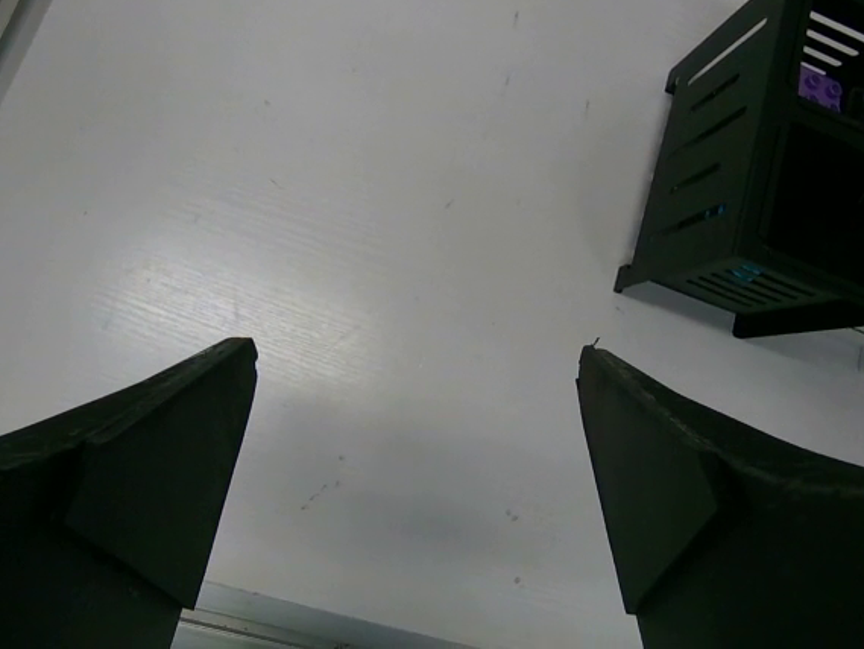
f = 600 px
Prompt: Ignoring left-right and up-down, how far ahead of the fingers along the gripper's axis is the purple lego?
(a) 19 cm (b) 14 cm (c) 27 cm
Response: c

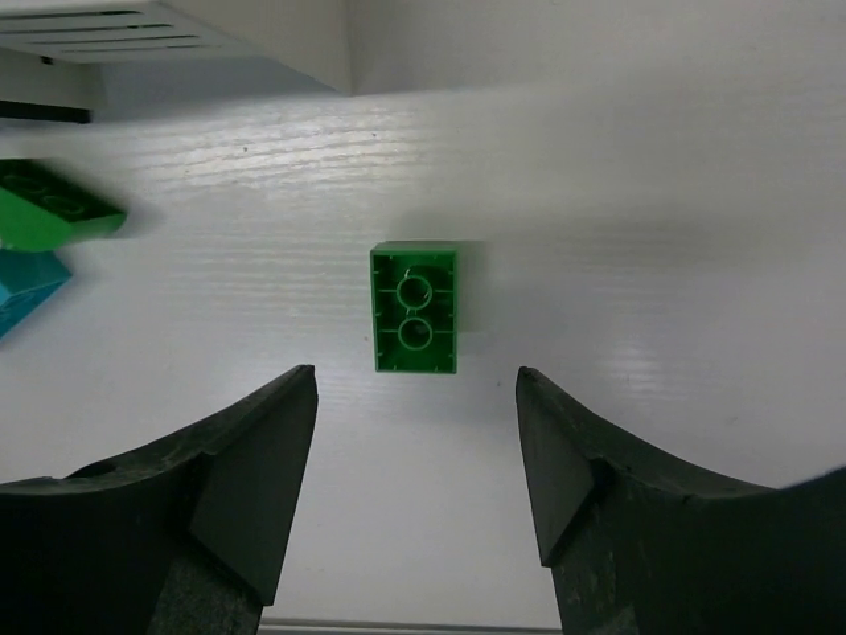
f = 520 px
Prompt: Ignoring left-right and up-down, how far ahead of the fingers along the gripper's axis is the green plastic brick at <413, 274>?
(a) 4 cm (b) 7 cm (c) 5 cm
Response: c

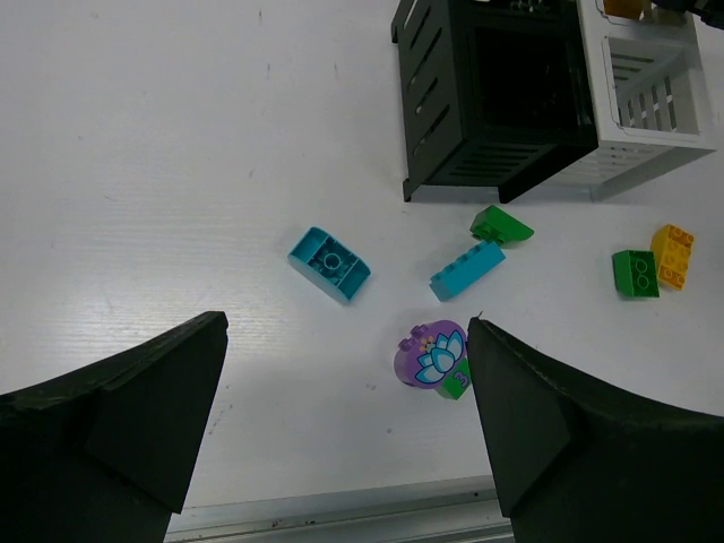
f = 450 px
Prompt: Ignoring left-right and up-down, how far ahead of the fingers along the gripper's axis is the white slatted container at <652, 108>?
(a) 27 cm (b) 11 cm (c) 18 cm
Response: a

